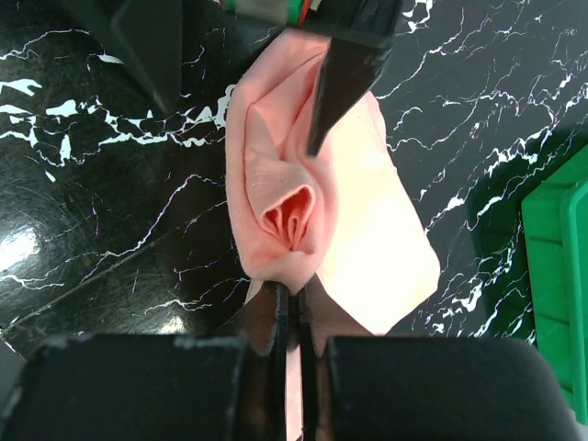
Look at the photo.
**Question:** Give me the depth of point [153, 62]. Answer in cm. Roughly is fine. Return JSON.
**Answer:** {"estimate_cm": 18}

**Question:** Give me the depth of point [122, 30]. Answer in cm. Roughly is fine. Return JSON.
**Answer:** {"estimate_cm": 15}

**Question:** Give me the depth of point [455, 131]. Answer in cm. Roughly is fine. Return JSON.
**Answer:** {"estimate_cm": 36}

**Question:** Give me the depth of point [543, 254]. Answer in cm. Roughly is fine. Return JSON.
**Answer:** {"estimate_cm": 44}

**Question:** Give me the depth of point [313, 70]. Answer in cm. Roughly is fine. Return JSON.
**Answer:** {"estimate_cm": 23}

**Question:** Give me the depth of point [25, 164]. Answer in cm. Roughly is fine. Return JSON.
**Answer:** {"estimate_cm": 18}

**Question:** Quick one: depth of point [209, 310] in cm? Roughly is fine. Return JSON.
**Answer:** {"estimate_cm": 25}

